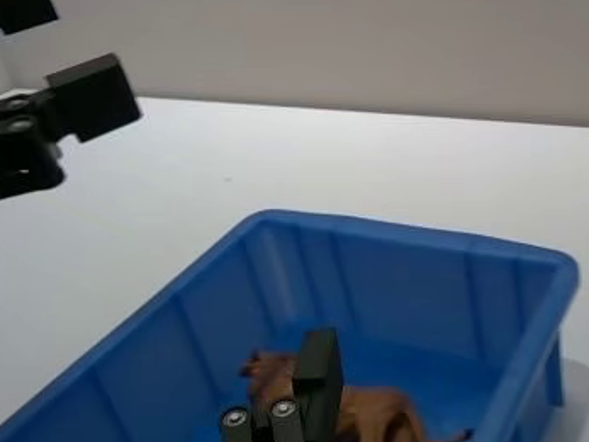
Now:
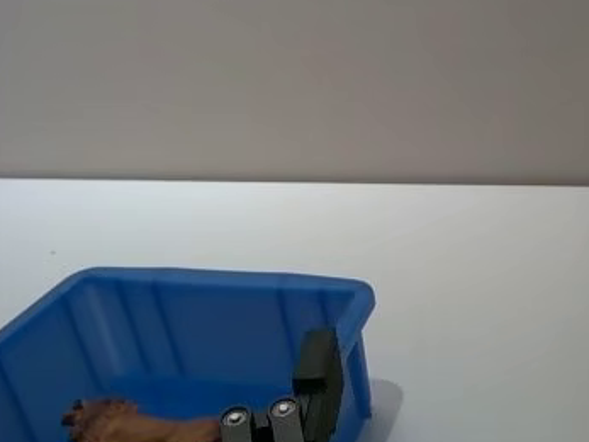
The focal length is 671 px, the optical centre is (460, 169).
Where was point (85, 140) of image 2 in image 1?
[258, 66]
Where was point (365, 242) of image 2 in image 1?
[546, 193]
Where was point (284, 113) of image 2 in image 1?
[458, 44]
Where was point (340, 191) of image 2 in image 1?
[514, 132]
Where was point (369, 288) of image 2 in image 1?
[573, 262]
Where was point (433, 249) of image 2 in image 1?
out of view
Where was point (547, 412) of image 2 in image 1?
out of view
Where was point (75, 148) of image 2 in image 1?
[248, 74]
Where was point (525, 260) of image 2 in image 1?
out of view
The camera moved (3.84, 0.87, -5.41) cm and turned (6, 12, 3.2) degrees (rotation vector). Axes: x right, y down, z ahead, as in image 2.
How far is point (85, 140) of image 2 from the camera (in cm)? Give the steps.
Same point in image 1: (258, 66)
Lens distortion: small
Corrected for the turn = (258, 66) rotated by (-6, -12, -3.2) degrees = (91, 148)
Parallax in y = 148 - 140 = 8 px, too small to triangulate
Depth by eye ≈ 68.2 cm
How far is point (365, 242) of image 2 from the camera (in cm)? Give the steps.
Same point in image 1: (546, 193)
Lens distortion: small
Corrected for the turn = (546, 193) rotated by (-6, -12, -3.2) degrees = (408, 263)
Parallax in x = 408 - 365 = 43 px
Pixels from centre = 408 - 460 = -52 px
Depth = (focal length × move right - pixels from centre × move ahead) / parallax = (671 × 3.84 - (-52) × (-5.41)) / 43 = (2576.64 - 281.32) / 43 = 2295.32 / 43 = 53.4 cm
